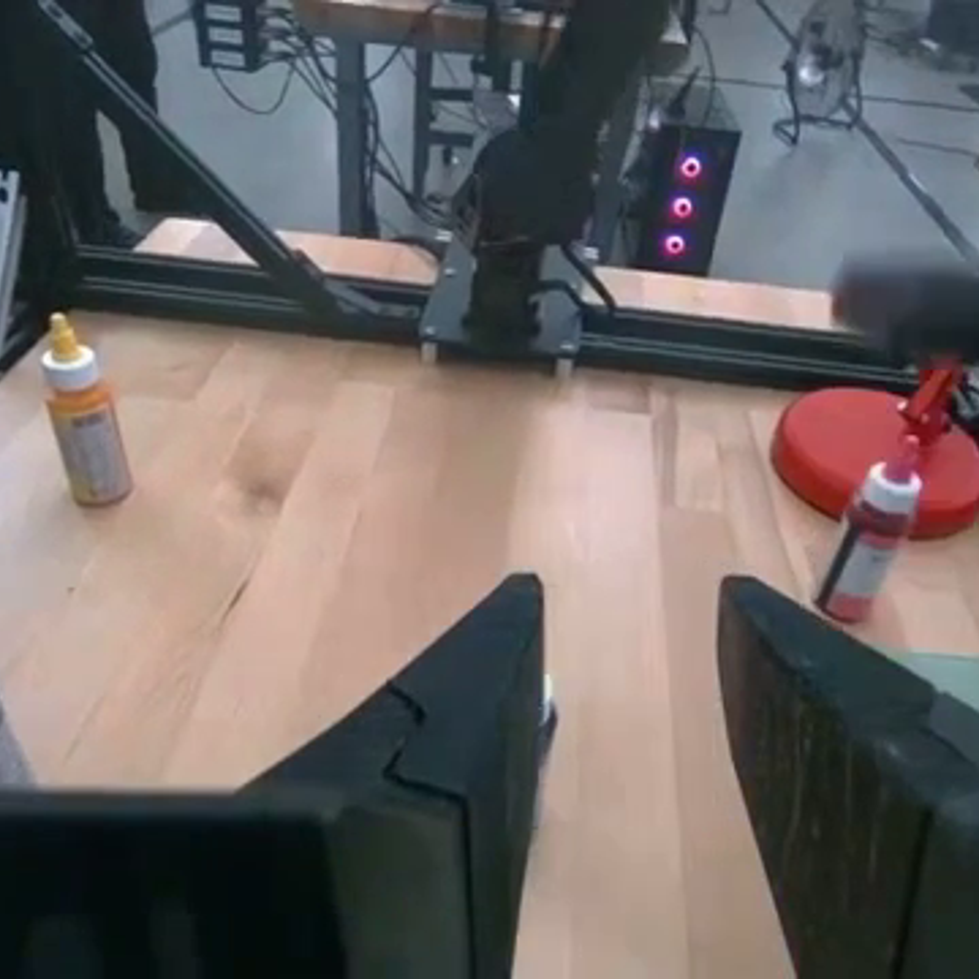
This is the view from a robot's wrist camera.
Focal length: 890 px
Judging from the image, the tiny bottle near (82, 398) is about 11.6 cm long.
From the image, the width of the tiny bottle near (82, 398) is estimated at 3.5 cm.
Looking through the camera, the tiny bottle near (82, 398) is about 49.3 cm away.
